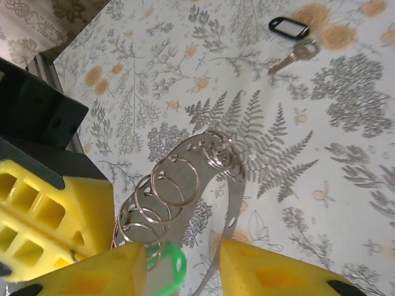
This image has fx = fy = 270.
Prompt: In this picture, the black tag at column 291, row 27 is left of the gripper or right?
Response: I'd say right.

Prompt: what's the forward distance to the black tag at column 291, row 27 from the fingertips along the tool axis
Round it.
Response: Roughly 0.24m ahead of the tips.

